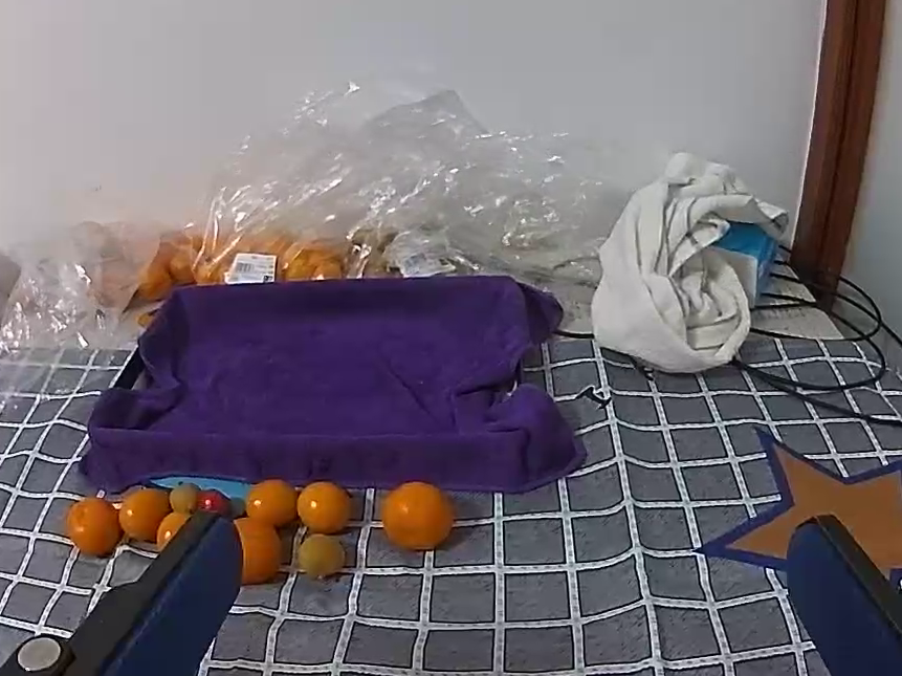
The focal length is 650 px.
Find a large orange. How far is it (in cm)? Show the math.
Location: (417, 516)
Opposite edges: (380, 516), (454, 516)
Size in the image = 454 - 380 = 74 px
Physical size ≈ 4.4 cm
Depth = focal length × physical size / size in the image = 650 × 4.4 / 74 = 38.6 cm
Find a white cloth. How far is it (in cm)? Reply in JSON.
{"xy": [673, 307], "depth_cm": 49.3}
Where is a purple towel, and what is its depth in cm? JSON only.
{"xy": [371, 378], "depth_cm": 50.9}
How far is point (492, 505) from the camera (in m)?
0.407
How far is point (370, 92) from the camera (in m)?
0.637
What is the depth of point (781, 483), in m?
0.408
